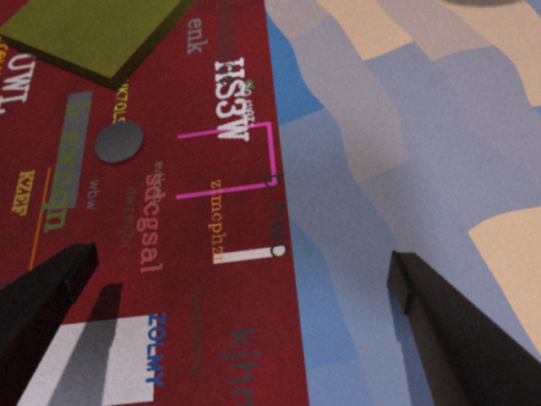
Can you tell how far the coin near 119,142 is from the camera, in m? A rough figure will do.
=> 0.18 meters
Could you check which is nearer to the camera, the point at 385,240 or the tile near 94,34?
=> the point at 385,240
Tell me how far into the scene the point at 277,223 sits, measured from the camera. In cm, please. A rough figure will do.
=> 16 centimeters
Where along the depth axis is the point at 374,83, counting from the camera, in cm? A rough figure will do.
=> 18 centimeters
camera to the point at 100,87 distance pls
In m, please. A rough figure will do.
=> 0.20 meters
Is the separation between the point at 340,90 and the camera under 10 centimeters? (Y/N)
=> N
